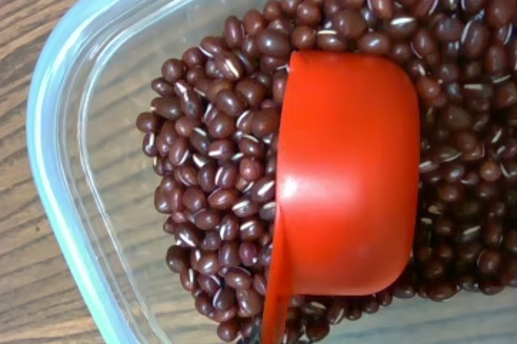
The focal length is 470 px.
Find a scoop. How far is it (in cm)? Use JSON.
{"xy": [347, 164], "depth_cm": 9.6}
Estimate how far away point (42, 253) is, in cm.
21.1
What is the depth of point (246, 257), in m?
0.13
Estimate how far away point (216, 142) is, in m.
0.12
